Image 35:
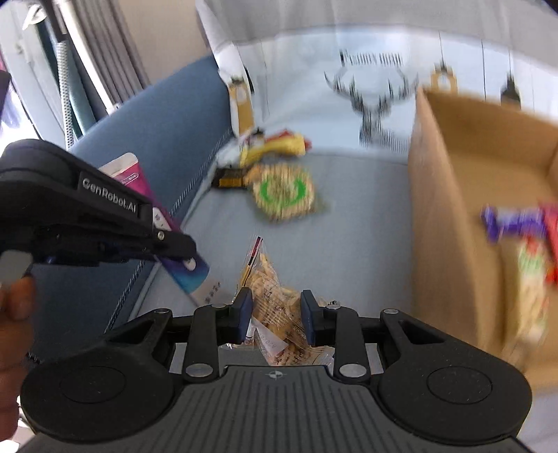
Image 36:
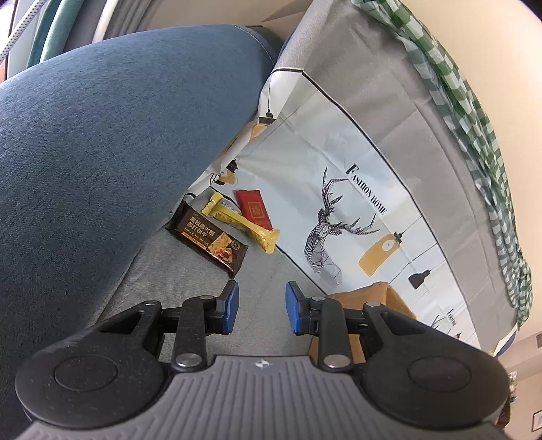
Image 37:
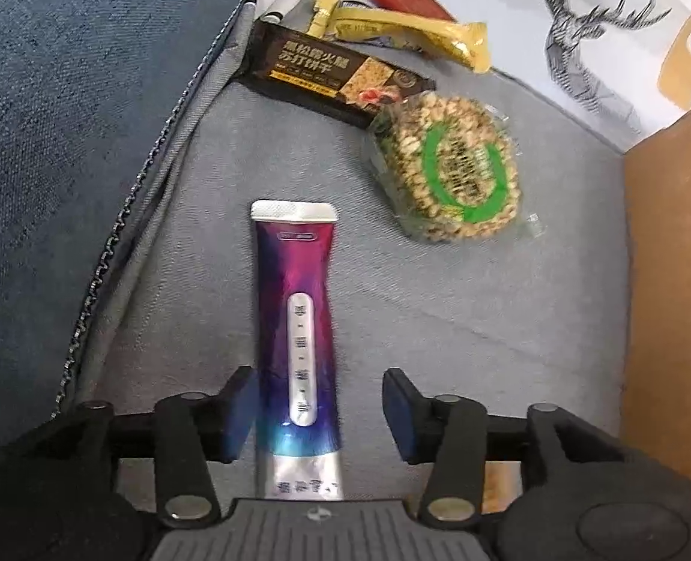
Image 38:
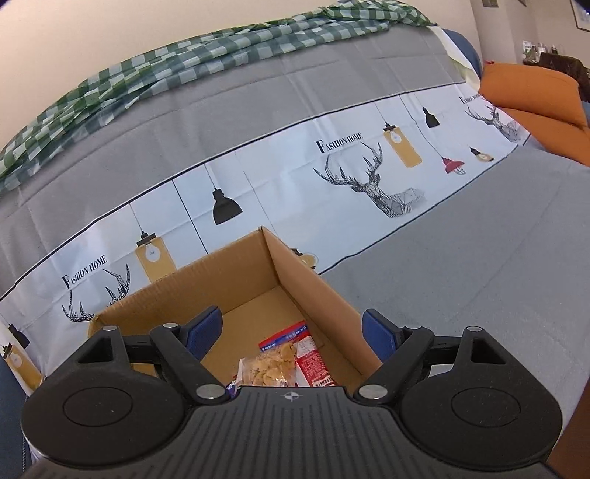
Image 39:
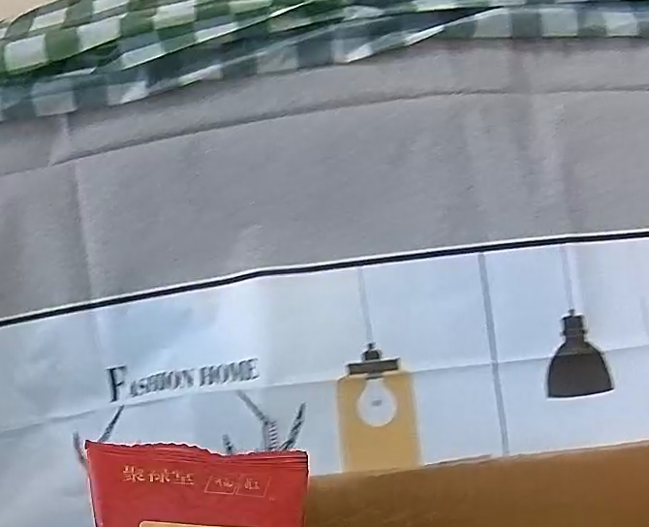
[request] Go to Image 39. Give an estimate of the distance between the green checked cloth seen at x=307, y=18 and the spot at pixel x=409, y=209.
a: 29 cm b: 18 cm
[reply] b
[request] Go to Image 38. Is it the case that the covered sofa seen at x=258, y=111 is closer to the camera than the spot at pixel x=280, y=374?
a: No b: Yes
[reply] a
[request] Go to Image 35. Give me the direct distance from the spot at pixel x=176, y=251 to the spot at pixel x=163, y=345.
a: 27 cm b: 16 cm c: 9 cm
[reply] c
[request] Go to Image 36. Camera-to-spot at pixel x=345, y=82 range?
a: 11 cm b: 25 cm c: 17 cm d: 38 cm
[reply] d
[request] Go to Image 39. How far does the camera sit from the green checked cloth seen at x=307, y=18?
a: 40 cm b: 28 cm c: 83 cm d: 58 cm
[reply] d
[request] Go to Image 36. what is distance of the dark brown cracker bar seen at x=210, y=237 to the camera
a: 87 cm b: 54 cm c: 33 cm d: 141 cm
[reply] c
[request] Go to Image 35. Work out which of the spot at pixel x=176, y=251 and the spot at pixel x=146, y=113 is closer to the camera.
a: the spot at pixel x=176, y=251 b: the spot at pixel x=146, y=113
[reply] a
